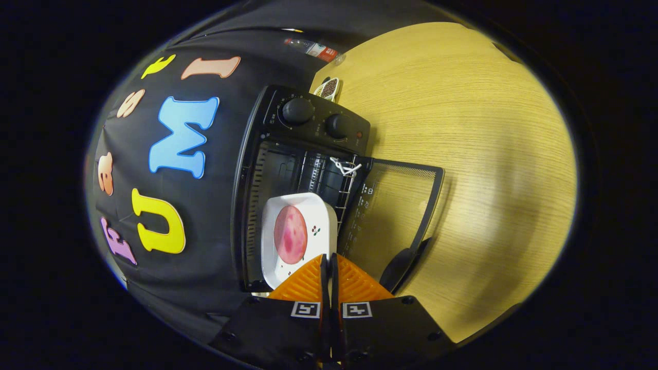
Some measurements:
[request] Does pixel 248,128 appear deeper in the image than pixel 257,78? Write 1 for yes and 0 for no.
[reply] 0
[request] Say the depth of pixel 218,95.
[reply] 44.1cm
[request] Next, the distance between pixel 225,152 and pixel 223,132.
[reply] 9.4cm
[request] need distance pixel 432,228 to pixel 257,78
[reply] 81.1cm
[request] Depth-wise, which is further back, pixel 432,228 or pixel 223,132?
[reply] pixel 223,132
